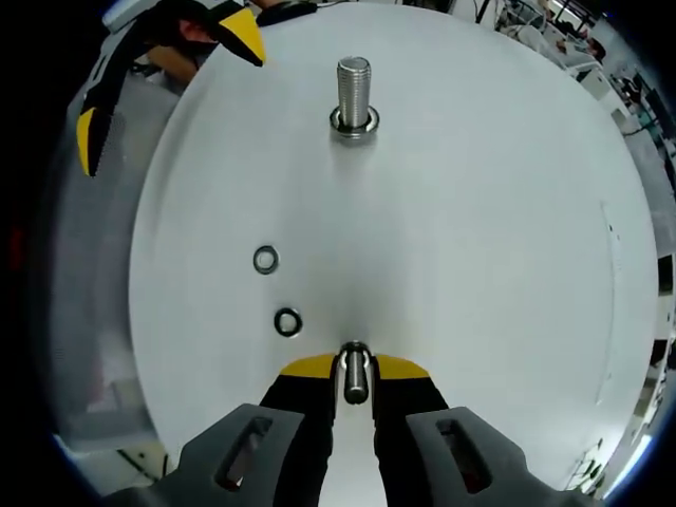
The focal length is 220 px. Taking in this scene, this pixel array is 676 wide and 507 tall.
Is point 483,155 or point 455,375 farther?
point 483,155

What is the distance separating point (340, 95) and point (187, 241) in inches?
6.10

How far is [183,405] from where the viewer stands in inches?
4.98

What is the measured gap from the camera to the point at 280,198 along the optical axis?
0.15 m

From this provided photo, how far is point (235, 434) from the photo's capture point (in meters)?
0.04

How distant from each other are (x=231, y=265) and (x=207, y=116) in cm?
16.9

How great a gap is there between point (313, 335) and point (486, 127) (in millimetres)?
232

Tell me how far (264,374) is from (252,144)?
17.6cm

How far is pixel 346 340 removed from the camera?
13.3 centimetres

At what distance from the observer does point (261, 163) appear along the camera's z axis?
0.503ft

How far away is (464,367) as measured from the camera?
127 millimetres

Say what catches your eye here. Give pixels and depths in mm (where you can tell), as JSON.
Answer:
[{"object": "washers", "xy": [287, 322], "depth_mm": 136}, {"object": "small bolt", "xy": [356, 378]}]

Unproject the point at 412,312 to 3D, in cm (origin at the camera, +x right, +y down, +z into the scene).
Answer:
(4.2, 3.4, 13.4)

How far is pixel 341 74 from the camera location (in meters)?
0.10

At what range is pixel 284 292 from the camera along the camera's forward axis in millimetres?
139

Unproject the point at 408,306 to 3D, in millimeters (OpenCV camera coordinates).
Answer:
(39, 30, 135)
